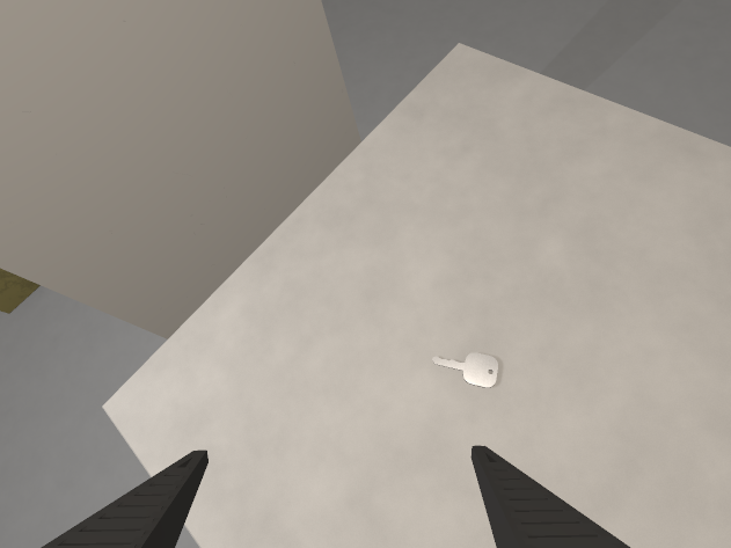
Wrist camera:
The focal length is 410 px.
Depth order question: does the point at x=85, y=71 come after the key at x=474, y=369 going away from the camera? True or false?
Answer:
True.
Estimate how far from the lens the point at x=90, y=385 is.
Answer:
52.9 inches.
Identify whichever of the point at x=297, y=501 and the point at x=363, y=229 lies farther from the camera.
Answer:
The point at x=363, y=229.
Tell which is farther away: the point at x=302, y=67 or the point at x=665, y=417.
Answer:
The point at x=302, y=67.
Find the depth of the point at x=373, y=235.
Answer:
16.2 inches.
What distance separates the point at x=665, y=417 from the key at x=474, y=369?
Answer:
5.5 inches.
